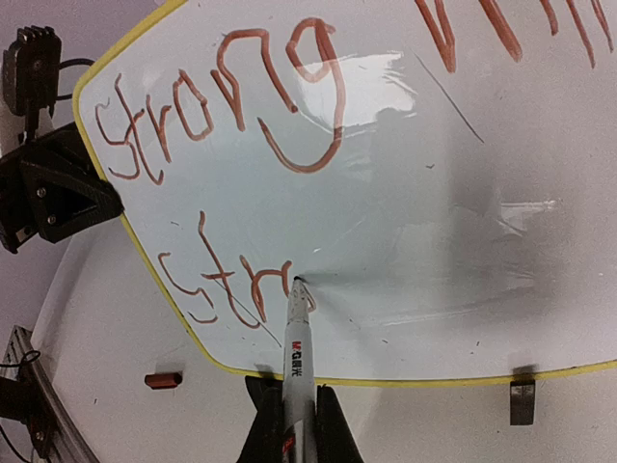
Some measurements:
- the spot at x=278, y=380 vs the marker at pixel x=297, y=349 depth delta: 0.096 m
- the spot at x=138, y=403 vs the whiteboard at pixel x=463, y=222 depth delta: 0.162 m
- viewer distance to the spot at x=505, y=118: 0.086 m
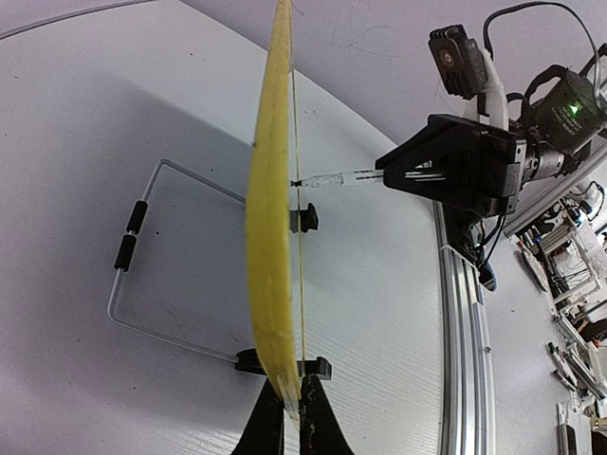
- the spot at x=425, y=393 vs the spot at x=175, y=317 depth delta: 0.074 m
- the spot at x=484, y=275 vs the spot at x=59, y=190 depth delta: 0.284 m
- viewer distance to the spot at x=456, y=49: 0.188 m
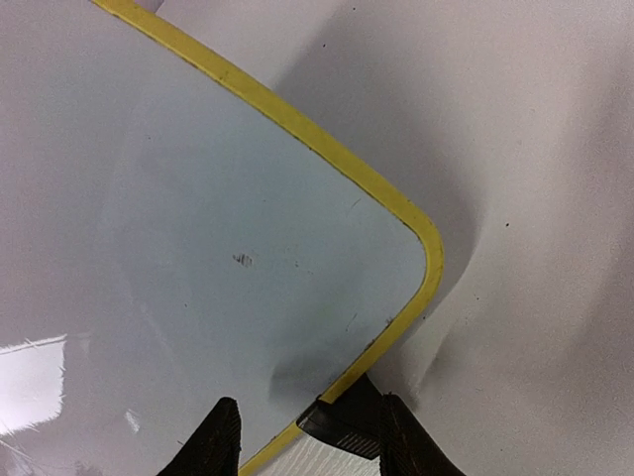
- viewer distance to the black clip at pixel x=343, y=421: 0.101 m
